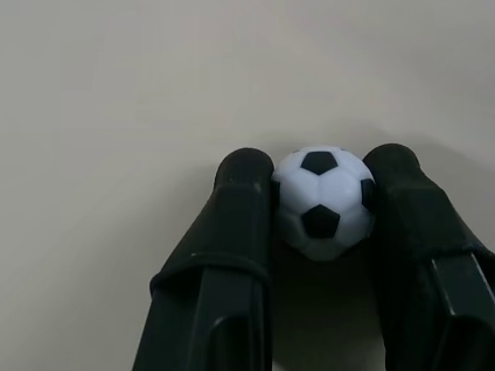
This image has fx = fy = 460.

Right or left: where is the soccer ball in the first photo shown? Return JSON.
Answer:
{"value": "right"}
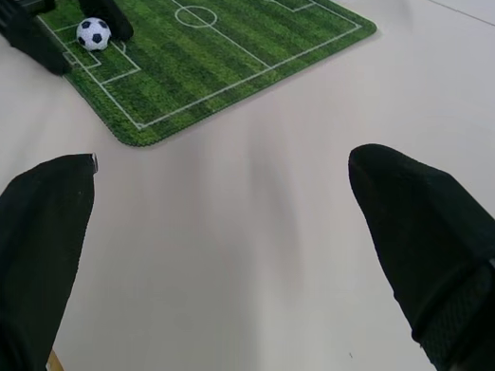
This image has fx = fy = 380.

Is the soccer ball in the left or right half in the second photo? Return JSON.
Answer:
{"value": "left"}
